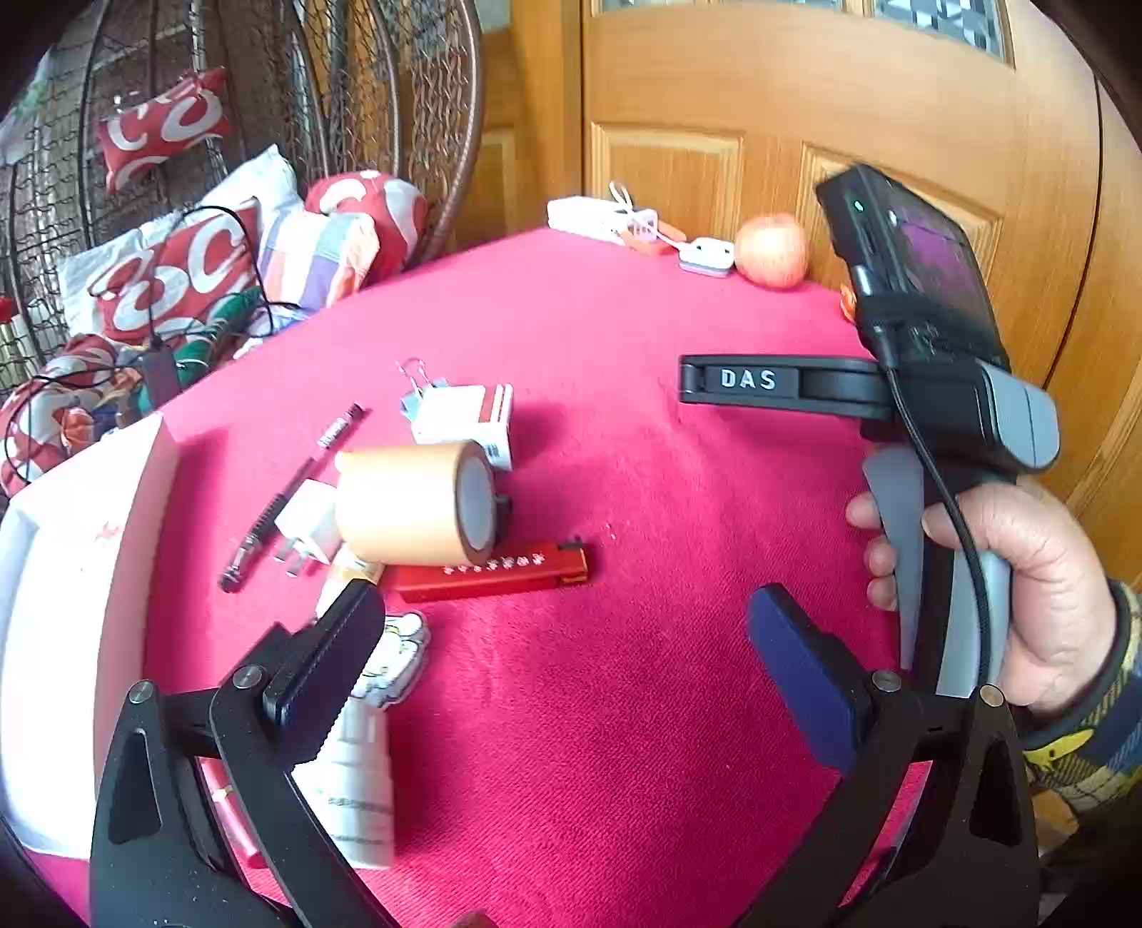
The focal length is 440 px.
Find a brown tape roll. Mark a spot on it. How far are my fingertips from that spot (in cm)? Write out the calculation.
Where the fingertips would meet: pixel (564, 581), depth ≈ 13.1 cm
Brown tape roll: pixel (418, 504), depth ≈ 14.1 cm
Forward = object depth − fingertip depth = 14.1 − 13.1 = 1.0 cm
Right of the fingertips ≈ -4.9 cm
Down from the fingertips ≈ -2.2 cm
Distance = √(forward² + right² + down²) = √(1.0² + (-4.9)² + (-2.2)²) = 5.5 cm
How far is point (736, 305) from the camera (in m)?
0.372
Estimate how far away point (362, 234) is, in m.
0.393
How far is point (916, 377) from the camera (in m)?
0.099
